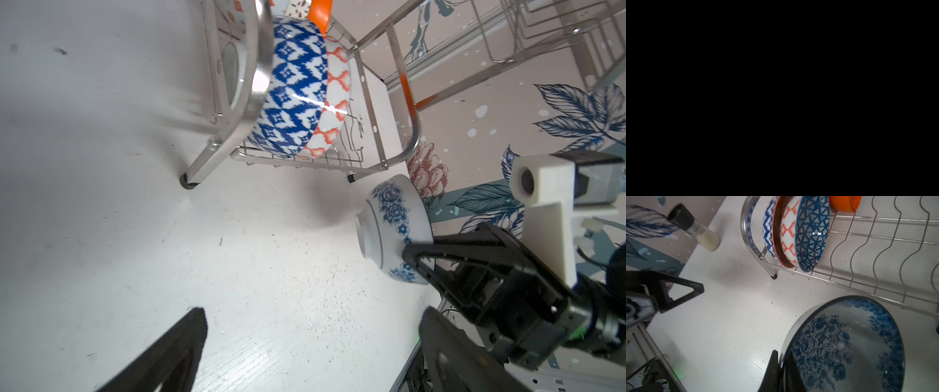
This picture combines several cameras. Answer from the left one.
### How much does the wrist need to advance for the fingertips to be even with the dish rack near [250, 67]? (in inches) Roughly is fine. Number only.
3

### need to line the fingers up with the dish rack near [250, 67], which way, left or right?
left

